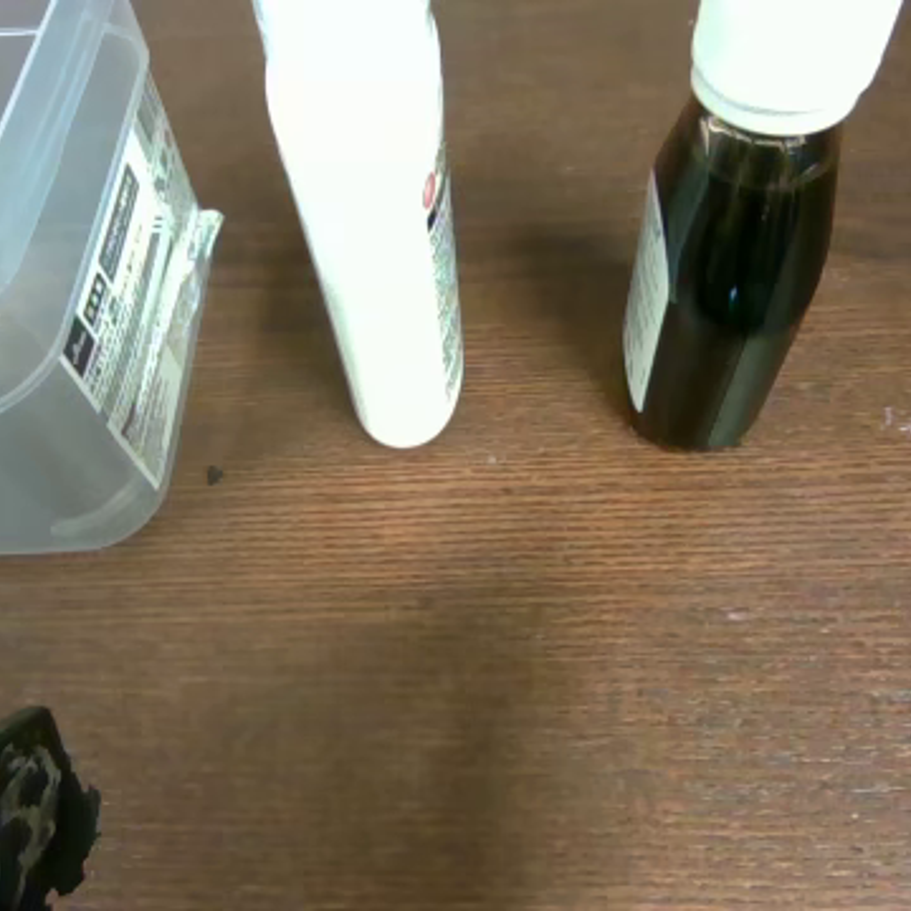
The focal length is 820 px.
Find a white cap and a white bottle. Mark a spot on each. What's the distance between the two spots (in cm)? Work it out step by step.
White cap: pixel (788, 51), depth ≈ 12.6 cm
White bottle: pixel (355, 61), depth ≈ 12.8 cm
Offset in the image plane ≈ 6.7 cm
Depth offset = 12.8 − 12.6 = 0.2 cm
Distance = √(offset in the image plane² + depth offset²) = √(6.7² + 0.2²) = 6.7 cm
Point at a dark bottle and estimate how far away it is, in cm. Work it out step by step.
Pixel: (745, 175)
Opposite edges: (651, 186), (828, 237)
Apparent size = √((828 − 651)² + (237 − 186)²) = 184 px
Physical size ≈ 3.5 cm
Distance from the camera = focal length × physical size / apparent size = 820 × 3.5 / 184 = 15.6 cm
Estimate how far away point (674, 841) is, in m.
0.17
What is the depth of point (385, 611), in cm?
19.5
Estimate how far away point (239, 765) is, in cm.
17.9
